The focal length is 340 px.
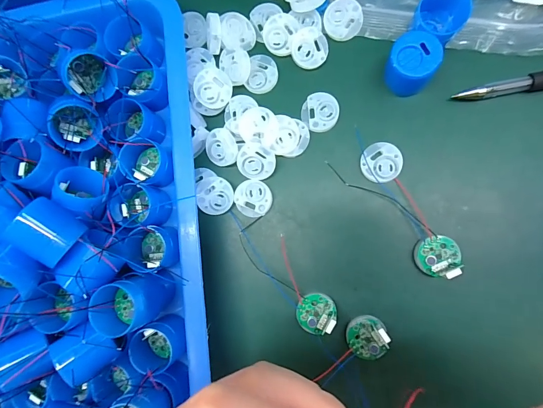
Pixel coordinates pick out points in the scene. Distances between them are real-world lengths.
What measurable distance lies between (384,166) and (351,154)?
24 millimetres

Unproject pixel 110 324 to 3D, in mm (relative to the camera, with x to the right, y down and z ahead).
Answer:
(-97, 73, 206)

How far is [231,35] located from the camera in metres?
0.235

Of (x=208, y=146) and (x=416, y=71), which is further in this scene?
(x=208, y=146)

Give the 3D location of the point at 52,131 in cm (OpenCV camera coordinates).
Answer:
(-13.5, -4.5, 21.1)

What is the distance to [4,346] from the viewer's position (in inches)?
8.05

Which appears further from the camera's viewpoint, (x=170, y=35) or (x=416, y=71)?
(x=170, y=35)

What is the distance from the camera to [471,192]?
0.712 ft

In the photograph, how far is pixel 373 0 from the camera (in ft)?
0.739

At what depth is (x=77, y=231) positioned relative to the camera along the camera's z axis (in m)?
0.196

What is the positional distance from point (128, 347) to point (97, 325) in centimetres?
3.0

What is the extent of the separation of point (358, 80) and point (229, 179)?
4.44 inches

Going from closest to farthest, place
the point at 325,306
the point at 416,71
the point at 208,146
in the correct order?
the point at 416,71 → the point at 325,306 → the point at 208,146

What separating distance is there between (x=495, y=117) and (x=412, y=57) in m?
0.069

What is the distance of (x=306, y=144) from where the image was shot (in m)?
0.233

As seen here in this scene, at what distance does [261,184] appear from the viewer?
0.780ft

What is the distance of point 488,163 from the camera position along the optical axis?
8.51 inches

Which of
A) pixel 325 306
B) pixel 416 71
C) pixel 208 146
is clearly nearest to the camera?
pixel 416 71

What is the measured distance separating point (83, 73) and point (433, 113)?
0.757ft

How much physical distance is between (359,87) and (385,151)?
0.050m

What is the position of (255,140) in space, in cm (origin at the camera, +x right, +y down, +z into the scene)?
(-1.1, -4.3, 22.9)

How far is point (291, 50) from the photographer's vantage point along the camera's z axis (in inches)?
9.26
